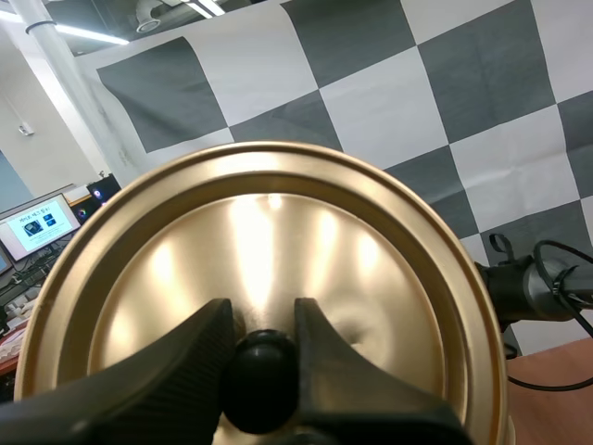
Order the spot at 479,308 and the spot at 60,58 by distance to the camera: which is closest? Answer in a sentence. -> Comparing the spot at 479,308 with the spot at 60,58, the nearer to the camera is the spot at 479,308.
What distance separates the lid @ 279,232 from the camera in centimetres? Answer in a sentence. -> The camera sees the lid @ 279,232 at a depth of 14.8 cm.
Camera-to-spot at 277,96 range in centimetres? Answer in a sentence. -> The distance between the lens and the spot at 277,96 is 57.4 cm.
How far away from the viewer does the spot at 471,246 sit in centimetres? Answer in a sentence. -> The spot at 471,246 has a depth from the camera of 60.2 cm.
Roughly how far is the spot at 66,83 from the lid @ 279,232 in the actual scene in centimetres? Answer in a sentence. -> A straight line from the spot at 66,83 to the lid @ 279,232 would be 58.8 cm long.
